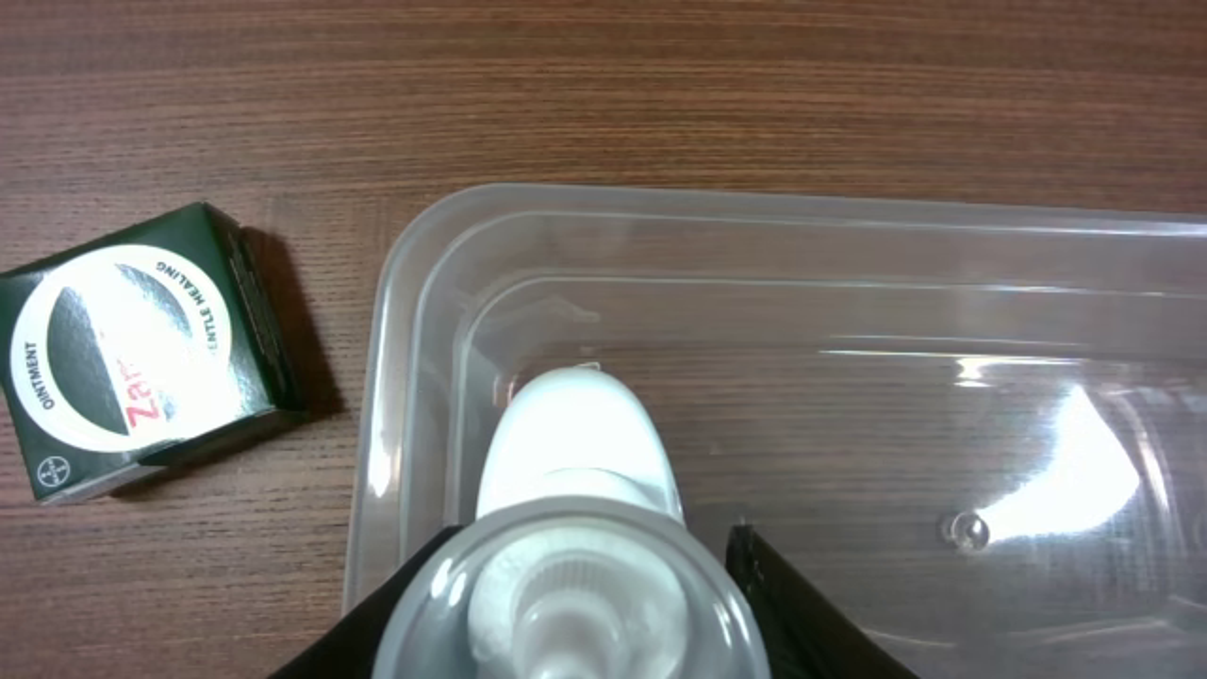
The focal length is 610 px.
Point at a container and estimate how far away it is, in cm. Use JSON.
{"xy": [911, 368], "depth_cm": 20.1}
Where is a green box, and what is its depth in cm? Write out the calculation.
Pixel: (148, 376)
Edge pixels: (97, 239), (174, 464)
Apparent span = √((174 − 97)² + (464 − 239)²) = 238 px
True span ≈ 6.5 cm
Depth = focal length × true span ÷ apparent span = 610 × 6.5 ÷ 238 = 16.7 cm
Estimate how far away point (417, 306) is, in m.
0.09
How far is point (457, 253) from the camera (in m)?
0.10
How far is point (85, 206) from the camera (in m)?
0.19
